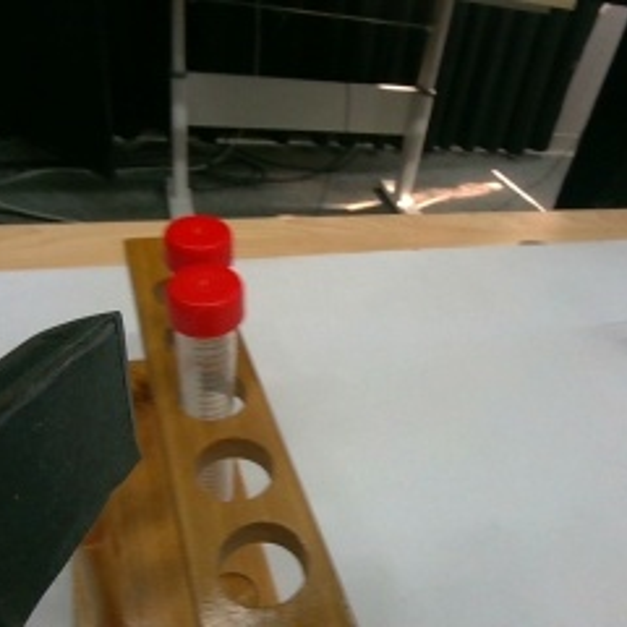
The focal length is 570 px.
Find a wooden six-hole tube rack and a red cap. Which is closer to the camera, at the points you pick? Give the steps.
Wooden six-hole tube rack: at (168, 583), depth ~ 18.4 cm
Red cap: at (202, 286), depth ~ 15.3 cm
Depths: 15.3 < 18.4
Answer: red cap
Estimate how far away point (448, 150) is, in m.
2.517
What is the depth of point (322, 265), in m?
0.422
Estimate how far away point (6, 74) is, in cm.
160.5
